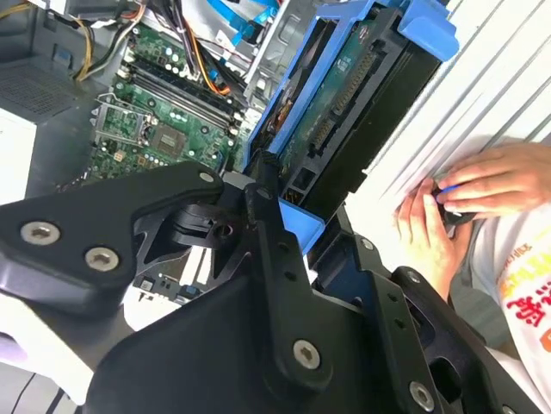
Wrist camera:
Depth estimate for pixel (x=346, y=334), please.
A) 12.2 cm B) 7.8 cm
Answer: B
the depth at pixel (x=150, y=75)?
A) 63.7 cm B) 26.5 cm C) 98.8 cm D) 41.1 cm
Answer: D
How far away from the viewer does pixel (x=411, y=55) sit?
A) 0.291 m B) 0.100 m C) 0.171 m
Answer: B
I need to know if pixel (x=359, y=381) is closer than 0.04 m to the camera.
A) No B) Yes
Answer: A
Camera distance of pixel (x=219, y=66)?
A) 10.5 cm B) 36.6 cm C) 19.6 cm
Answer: B
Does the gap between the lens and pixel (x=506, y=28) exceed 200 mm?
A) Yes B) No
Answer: A
